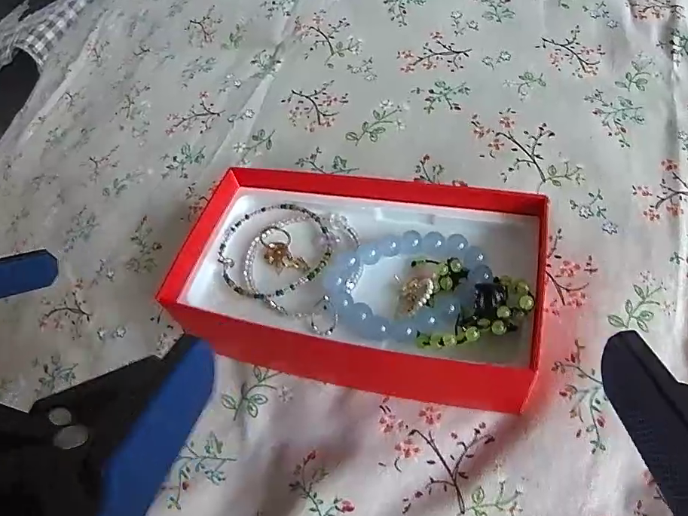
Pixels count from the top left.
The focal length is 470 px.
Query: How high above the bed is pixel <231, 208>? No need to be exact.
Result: 36 mm
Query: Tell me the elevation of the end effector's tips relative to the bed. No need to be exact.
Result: 103 mm
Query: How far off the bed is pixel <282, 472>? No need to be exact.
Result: 0 mm
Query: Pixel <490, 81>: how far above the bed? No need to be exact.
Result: 0 mm
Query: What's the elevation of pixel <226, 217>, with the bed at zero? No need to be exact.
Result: 36 mm
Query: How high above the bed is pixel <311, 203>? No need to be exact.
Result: 34 mm
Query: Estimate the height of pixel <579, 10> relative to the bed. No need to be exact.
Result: 20 mm
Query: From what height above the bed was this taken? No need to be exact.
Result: 228 mm
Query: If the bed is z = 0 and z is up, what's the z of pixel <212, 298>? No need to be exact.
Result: 34 mm
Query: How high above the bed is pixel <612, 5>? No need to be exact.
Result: 25 mm
